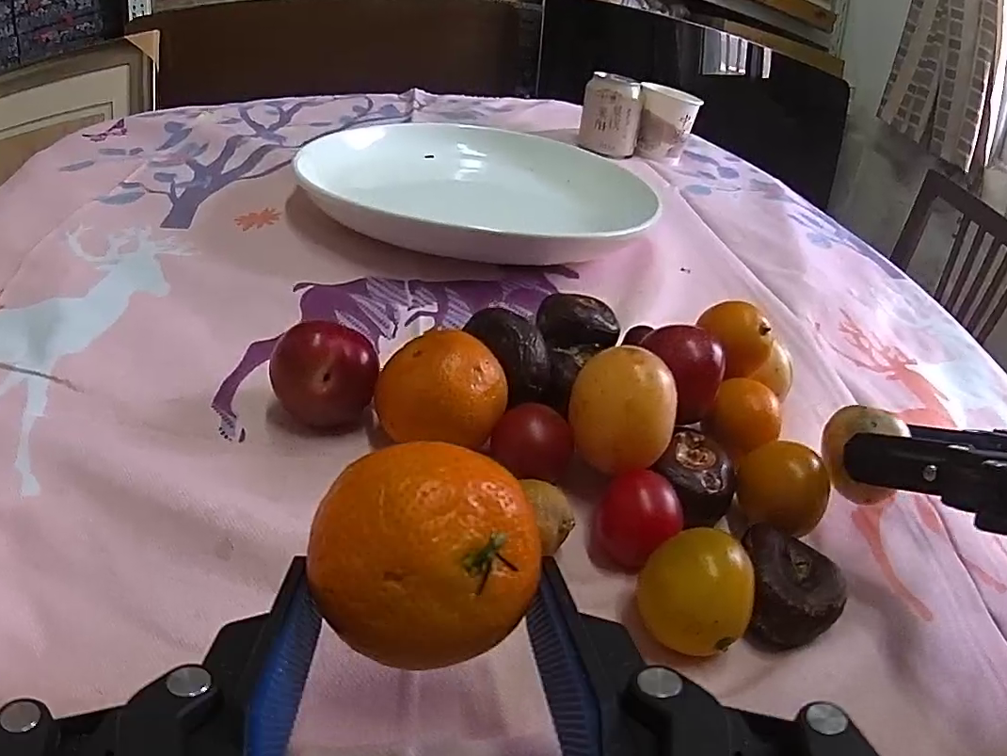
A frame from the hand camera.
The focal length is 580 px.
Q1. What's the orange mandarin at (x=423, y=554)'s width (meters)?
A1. ~0.043 meters.

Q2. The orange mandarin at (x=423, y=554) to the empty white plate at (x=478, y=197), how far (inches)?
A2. ~14.3 inches.

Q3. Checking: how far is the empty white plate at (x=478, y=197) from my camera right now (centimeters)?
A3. ~40.0 centimeters.

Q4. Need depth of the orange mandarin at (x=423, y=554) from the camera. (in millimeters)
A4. ~95 millimeters.

